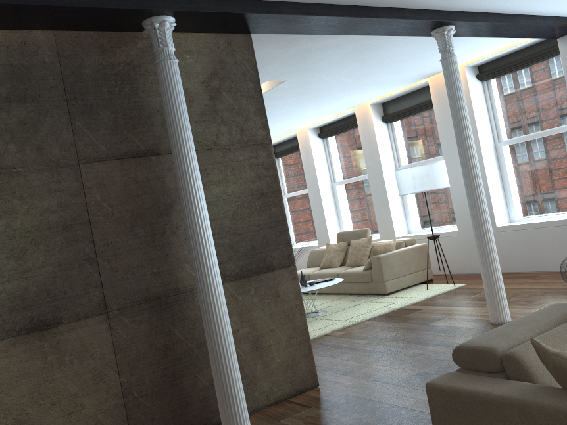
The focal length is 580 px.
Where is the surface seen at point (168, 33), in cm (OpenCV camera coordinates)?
(-79, -123, 400)

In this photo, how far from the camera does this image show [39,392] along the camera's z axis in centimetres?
359

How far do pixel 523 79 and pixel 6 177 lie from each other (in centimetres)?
681

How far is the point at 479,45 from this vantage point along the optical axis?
7.12 m

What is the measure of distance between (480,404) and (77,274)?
2.61m

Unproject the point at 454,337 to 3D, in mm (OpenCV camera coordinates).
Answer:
(1576, 1155, 5366)

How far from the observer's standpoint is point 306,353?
4.66 meters

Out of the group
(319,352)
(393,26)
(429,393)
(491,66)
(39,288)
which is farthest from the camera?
(491,66)

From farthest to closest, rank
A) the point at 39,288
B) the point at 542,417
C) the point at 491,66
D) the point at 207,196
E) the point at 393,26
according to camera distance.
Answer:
the point at 491,66 > the point at 393,26 > the point at 207,196 > the point at 39,288 > the point at 542,417

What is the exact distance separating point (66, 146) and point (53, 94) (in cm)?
35

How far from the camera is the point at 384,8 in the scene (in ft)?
16.3

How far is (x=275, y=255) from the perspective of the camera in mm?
4612

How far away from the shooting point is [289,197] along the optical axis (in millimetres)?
13018

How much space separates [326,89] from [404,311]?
3168 mm

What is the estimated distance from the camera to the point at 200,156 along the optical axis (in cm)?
435

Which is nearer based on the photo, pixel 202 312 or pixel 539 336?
pixel 539 336

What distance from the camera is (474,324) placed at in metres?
5.70

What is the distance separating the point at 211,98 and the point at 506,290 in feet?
15.0

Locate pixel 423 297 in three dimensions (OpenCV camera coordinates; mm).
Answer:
(1797, 1099, 7499)

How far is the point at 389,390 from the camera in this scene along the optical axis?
14.0ft

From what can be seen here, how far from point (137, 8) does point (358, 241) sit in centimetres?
627

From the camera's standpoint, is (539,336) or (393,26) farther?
(393,26)

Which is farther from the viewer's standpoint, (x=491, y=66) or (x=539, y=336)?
(x=491, y=66)
